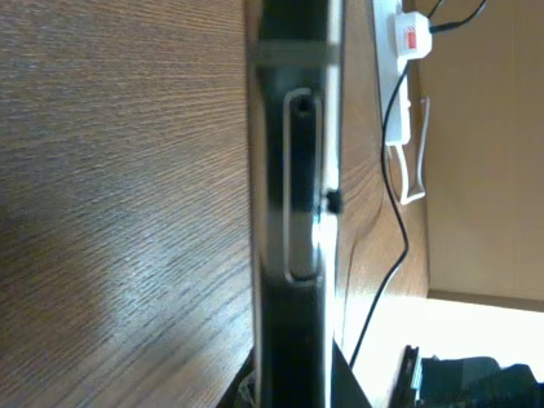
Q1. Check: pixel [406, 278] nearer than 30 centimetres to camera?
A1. no

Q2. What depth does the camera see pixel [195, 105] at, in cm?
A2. 18.6 centimetres

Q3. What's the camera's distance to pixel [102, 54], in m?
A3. 0.144 metres

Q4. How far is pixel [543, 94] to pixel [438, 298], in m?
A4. 0.459 metres

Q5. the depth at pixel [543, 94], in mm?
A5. 691 millimetres

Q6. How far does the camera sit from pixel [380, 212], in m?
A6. 0.488 metres

